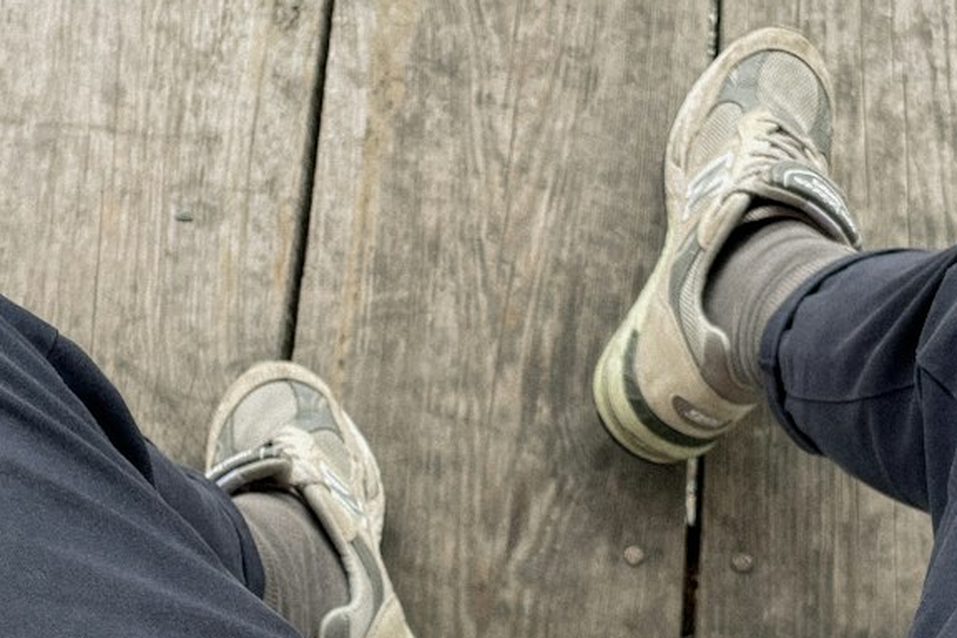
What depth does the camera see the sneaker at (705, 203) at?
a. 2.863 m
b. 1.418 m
b. 1.418 m

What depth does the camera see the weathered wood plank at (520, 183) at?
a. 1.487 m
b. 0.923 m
a. 1.487 m

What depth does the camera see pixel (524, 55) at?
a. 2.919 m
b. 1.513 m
b. 1.513 m

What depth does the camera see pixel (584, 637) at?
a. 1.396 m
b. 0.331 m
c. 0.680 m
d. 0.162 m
a. 1.396 m

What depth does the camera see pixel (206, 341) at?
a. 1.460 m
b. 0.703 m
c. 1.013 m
a. 1.460 m

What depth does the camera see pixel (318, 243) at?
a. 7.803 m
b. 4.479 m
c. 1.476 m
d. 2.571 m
c. 1.476 m

